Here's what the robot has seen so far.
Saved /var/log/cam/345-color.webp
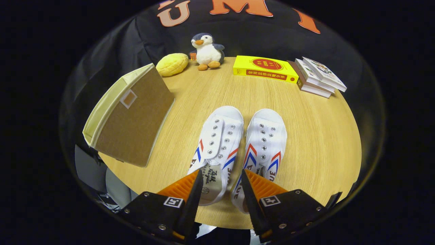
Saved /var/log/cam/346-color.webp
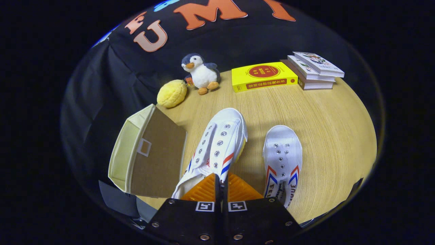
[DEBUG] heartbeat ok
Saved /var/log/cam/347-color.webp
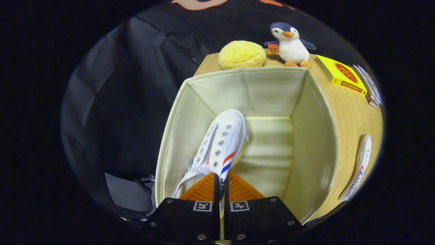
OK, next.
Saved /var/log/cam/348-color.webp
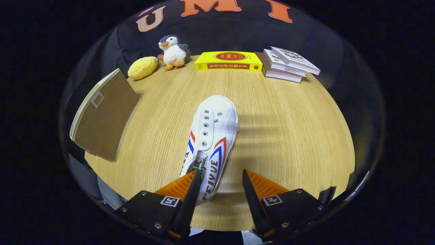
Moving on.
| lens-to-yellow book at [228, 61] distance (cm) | 34.2 |
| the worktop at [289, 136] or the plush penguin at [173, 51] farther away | plush penguin |
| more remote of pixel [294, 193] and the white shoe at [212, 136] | white shoe at [212, 136] |
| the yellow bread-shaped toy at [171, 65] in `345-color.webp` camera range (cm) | 39.9 |
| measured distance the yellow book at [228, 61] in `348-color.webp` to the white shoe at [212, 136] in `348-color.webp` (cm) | 33.9 |
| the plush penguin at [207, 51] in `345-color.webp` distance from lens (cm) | 37.6 |
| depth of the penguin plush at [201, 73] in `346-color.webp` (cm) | 42.5 |
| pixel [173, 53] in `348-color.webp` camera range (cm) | 35.9 |
